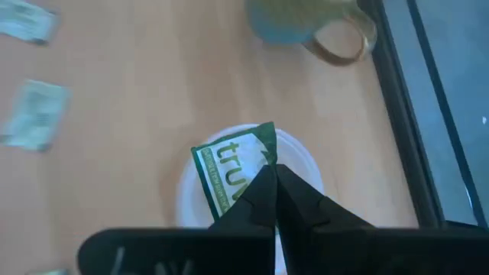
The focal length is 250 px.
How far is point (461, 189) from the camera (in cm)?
139.5
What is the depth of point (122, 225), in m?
0.226
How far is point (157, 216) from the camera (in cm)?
23.5
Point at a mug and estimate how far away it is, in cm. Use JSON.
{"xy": [287, 21], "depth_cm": 22.0}
